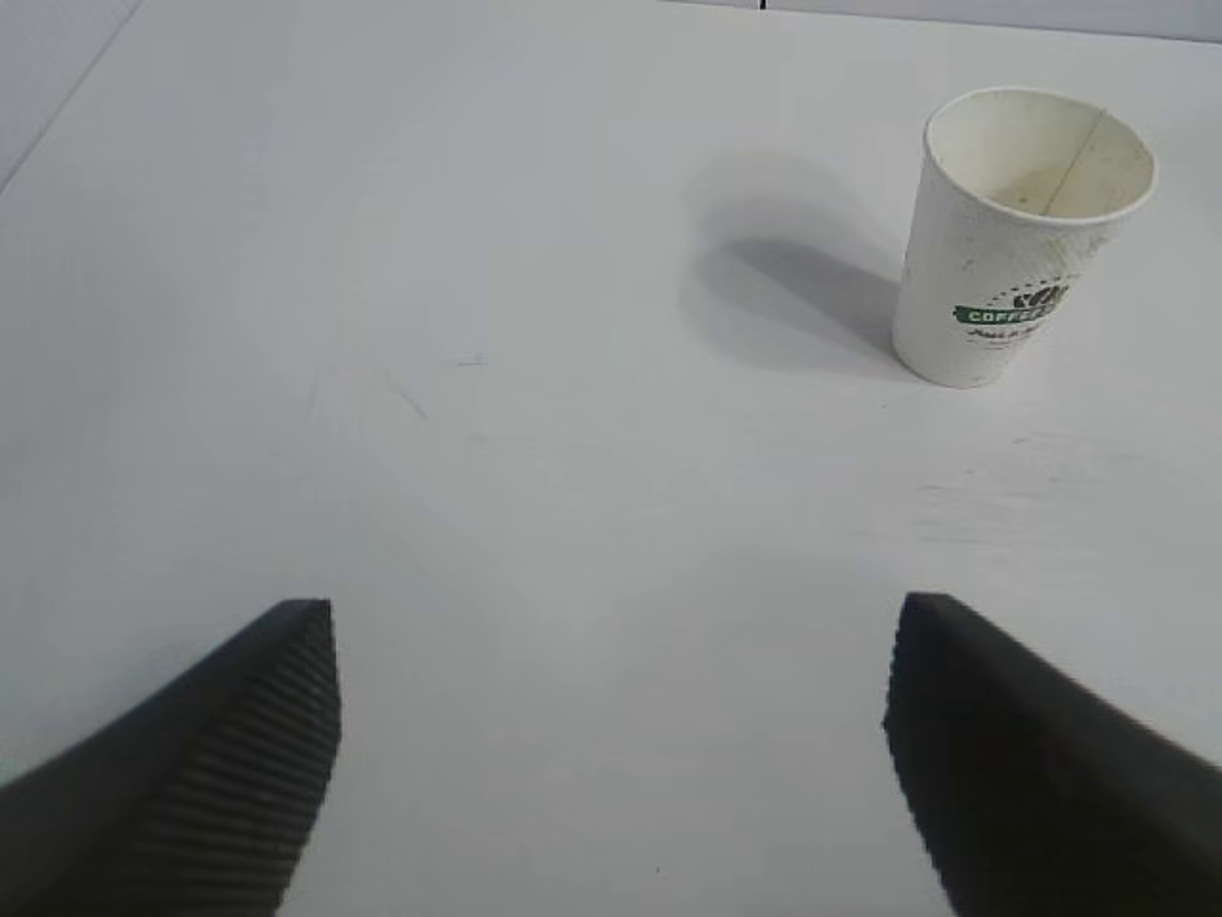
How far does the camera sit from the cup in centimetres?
43.1cm
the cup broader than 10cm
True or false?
false
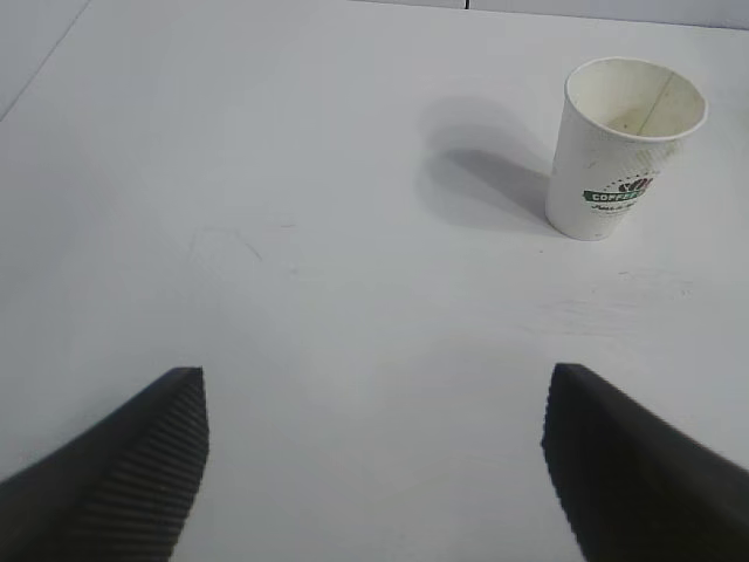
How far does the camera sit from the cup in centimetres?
43.4cm
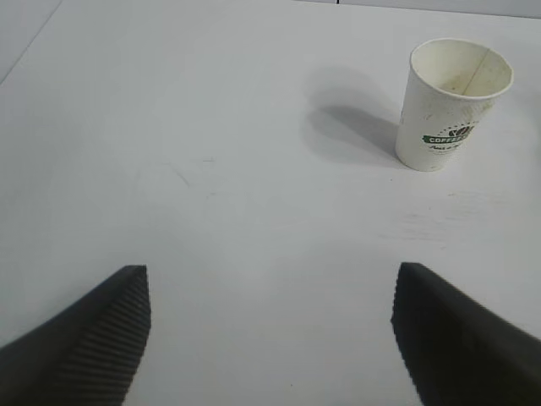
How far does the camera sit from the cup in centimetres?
42.9cm
